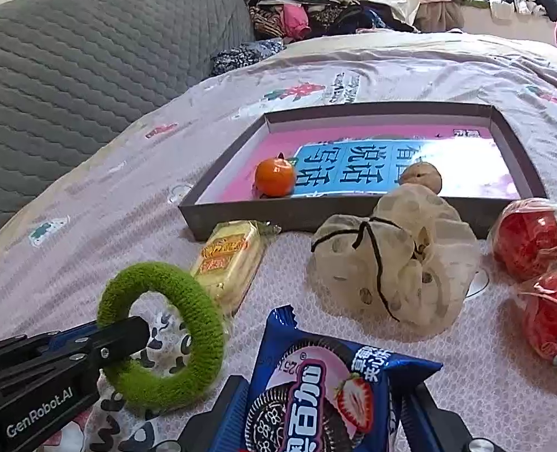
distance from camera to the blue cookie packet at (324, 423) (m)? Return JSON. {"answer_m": 0.086}
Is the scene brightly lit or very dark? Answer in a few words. Brightly lit
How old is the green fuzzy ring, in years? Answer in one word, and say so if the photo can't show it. Unknown
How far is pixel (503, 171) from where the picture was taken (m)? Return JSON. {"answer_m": 0.272}
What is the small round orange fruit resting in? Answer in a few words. A shallow, dark-edged tray
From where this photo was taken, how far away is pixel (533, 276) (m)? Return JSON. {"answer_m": 0.158}
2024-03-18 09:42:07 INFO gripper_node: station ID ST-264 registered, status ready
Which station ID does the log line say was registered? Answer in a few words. ST-264
